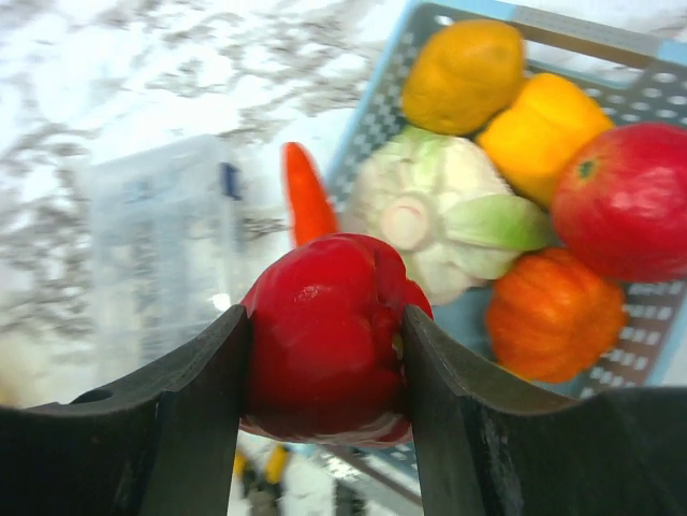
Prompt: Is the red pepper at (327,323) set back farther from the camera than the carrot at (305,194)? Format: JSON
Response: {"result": false}

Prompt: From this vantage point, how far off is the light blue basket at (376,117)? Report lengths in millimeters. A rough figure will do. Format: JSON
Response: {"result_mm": 284}

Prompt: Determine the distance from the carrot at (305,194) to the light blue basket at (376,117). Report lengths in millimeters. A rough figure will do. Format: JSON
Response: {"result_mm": 91}

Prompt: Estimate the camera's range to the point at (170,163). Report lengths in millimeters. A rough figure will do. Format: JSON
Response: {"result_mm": 348}

